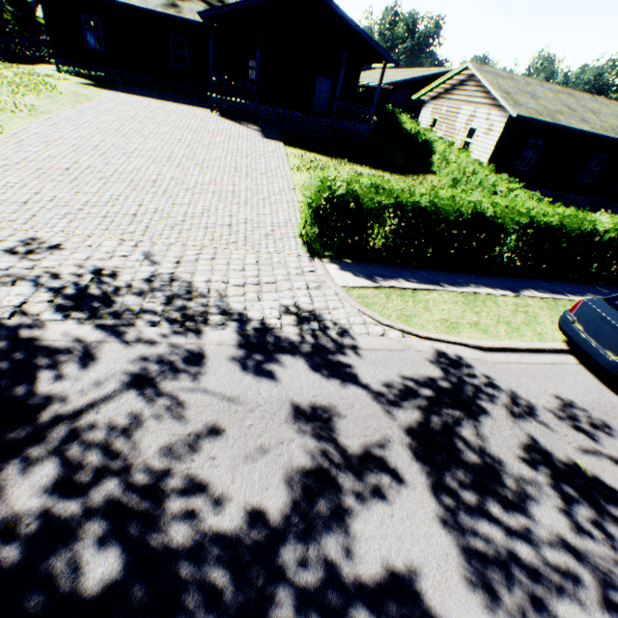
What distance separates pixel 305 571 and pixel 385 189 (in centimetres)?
836

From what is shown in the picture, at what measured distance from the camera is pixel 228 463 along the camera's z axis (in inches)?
144

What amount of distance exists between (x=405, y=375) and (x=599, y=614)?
3.25 m

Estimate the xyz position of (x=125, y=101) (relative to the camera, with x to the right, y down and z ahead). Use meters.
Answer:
(-10.05, -11.31, 16.88)

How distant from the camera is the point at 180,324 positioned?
538cm

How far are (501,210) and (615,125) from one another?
18.5m

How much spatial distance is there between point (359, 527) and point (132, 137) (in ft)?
51.2

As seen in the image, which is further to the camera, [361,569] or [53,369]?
[53,369]

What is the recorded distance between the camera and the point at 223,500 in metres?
3.34

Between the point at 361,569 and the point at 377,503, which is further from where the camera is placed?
the point at 377,503

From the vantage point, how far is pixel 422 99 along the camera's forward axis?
84.5ft

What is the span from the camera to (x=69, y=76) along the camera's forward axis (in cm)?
1928

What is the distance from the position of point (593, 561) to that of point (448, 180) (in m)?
17.7

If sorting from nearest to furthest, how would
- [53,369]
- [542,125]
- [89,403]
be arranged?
1. [89,403]
2. [53,369]
3. [542,125]

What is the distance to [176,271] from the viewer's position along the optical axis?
6.63m

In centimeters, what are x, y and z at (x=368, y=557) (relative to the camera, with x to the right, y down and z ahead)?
(61, 255, 317)

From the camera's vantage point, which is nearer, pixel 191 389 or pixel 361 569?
pixel 361 569

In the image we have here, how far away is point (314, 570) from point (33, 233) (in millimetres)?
8510

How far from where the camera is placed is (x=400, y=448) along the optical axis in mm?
4234

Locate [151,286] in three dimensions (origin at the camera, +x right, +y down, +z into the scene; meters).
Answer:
(-3.09, -0.44, 6.04)

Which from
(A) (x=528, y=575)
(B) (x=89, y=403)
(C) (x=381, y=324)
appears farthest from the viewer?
(C) (x=381, y=324)

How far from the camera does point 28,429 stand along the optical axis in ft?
11.7

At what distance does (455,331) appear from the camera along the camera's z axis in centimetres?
664
